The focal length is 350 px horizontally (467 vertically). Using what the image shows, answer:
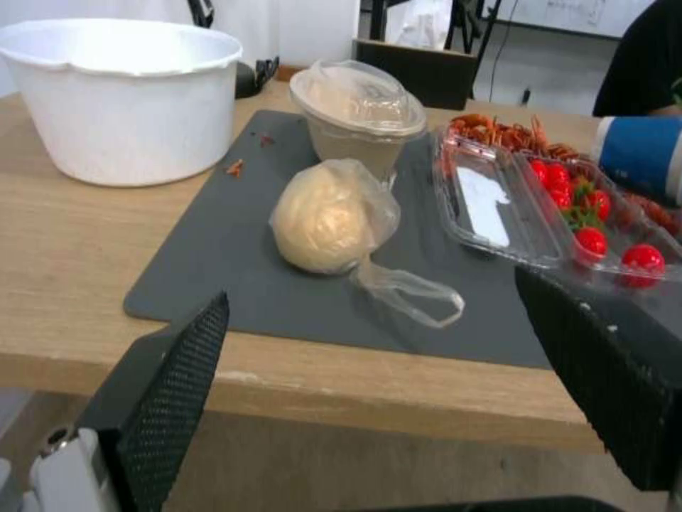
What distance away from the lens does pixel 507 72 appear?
262.7 cm

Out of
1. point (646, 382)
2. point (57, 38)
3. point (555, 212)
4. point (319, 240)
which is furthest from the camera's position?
point (57, 38)

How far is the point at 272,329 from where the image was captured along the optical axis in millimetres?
234

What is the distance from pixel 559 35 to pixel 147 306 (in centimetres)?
309.9

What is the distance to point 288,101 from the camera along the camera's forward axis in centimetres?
61.2

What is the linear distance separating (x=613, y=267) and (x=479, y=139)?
0.760ft

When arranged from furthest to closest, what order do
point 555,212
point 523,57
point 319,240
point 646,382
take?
point 523,57 > point 555,212 > point 319,240 > point 646,382

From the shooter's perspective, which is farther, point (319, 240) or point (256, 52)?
point (256, 52)

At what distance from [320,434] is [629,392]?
1.08 m

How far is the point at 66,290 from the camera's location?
24.8 centimetres

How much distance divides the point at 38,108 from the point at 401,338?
1.160 feet

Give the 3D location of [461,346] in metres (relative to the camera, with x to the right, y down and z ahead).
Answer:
(0.083, 0.045, 0.235)

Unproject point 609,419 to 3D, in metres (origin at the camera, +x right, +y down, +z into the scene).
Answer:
(0.061, 0.027, 0.077)

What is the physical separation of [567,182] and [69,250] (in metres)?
0.50

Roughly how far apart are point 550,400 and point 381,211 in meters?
0.14

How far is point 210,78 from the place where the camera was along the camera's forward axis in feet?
1.12

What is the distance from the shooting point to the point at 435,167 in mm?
377

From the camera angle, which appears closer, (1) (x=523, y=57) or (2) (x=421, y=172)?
(2) (x=421, y=172)

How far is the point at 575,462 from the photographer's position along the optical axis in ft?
3.53

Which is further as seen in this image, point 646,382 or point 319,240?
point 319,240

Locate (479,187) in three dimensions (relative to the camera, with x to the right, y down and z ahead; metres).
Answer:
(0.152, -0.058, 0.374)

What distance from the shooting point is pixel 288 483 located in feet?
3.17

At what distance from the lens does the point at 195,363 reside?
9.7 centimetres
